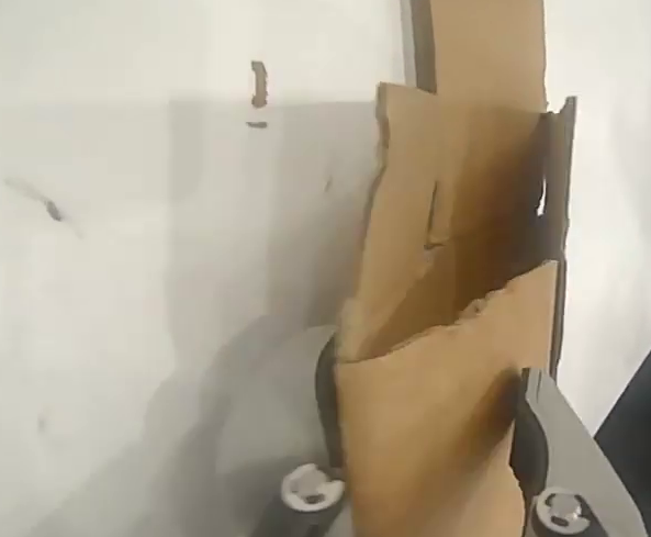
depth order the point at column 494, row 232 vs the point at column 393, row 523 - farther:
the point at column 494, row 232
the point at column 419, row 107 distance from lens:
0.130 m
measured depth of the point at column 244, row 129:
0.109 m
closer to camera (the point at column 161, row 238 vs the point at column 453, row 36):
the point at column 161, row 238
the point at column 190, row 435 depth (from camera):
0.101 m
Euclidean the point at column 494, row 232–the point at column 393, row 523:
0.097 m
